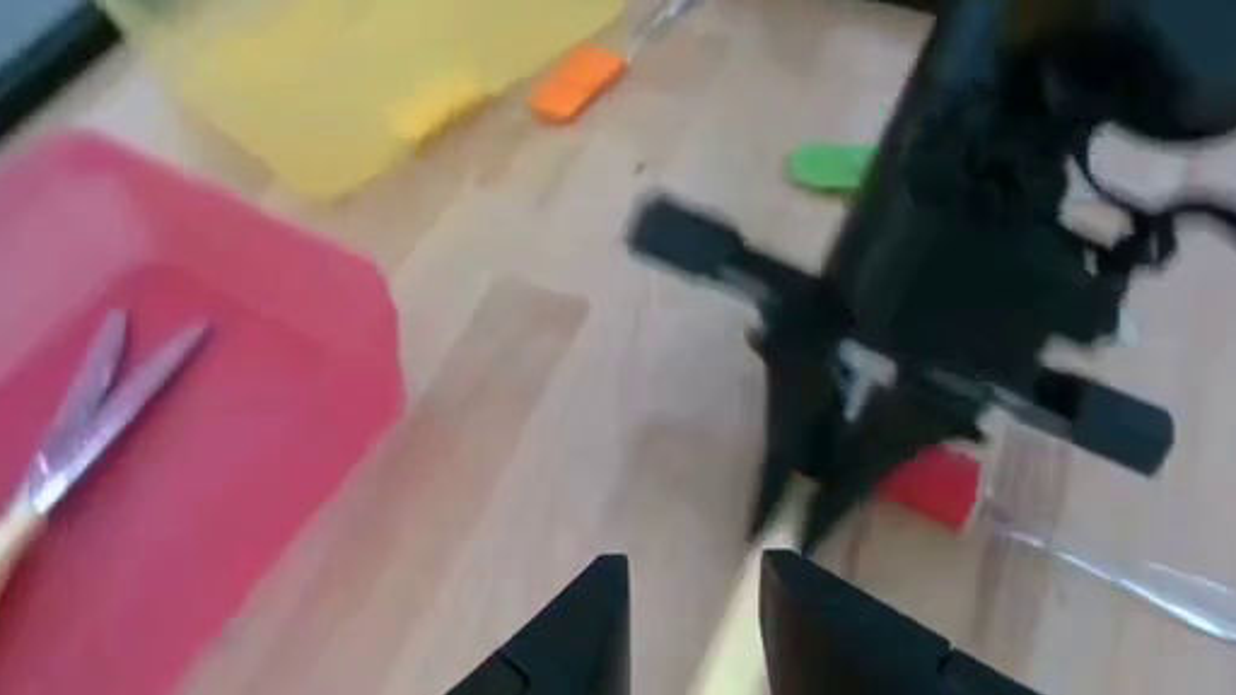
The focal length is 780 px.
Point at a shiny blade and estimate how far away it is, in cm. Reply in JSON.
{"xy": [68, 462], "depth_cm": 31.1}
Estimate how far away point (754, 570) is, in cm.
28.8
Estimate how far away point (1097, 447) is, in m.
0.242
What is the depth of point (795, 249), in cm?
37.8
